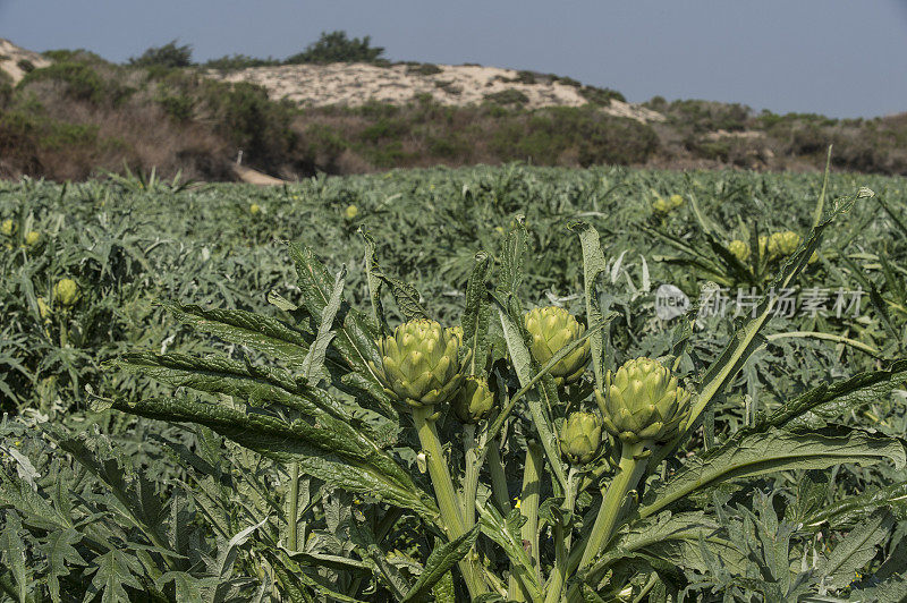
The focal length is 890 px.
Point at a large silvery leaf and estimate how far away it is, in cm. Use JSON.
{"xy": [302, 448], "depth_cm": 96.3}
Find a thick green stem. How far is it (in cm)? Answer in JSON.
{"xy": [444, 493], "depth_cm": 97.7}
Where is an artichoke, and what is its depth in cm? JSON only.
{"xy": [643, 402], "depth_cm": 92.4}
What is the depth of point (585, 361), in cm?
103.2
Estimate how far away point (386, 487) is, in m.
0.968
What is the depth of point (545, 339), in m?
1.025
